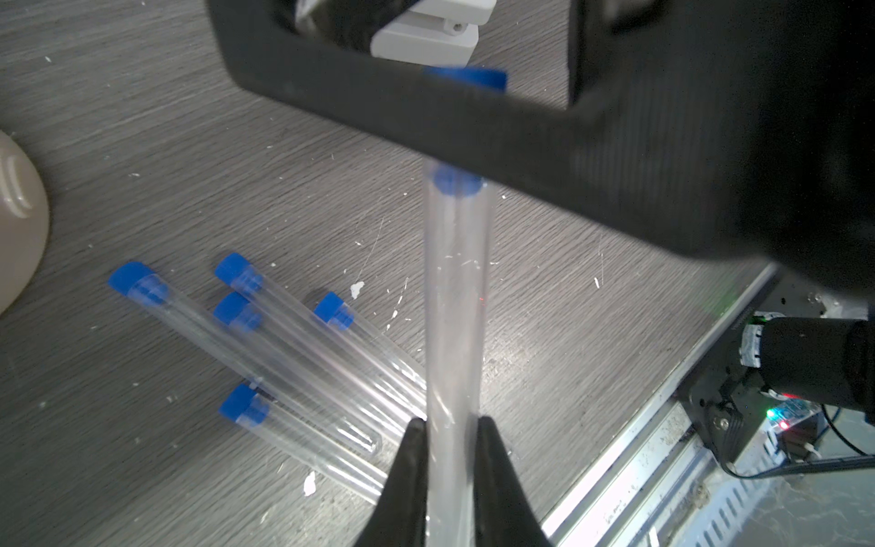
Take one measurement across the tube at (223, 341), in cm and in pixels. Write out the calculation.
Real size ≈ 16.6 cm
Edge pixels: (118, 269), (379, 450)
Size in the image = sqrt((379 - 118)^2 + (450 - 269)^2) = 318 px
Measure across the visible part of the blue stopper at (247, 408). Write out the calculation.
Real size ≈ 2.2 cm
Edge pixels: (228, 396), (263, 419)
Size in the image = sqrt((263 - 228)^2 + (419 - 396)^2) = 42 px
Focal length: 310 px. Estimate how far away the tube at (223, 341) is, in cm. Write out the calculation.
Depth = focal length * real size / size in the image = 310 * 16.6 / 318 = 16.2 cm
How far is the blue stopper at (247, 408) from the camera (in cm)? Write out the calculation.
Depth = focal length * real size / size in the image = 310 * 2.2 / 42 = 16.2 cm
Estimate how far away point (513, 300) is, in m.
0.224
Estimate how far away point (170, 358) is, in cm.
16.1
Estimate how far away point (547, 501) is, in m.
0.213
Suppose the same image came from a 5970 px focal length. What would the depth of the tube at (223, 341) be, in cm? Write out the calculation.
Depth = focal length * real size / size in the image = 5970 * 16.6 / 318 = 311.6 cm
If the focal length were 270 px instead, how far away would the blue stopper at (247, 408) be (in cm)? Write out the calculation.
Depth = focal length * real size / size in the image = 270 * 2.2 / 42 = 14.1 cm
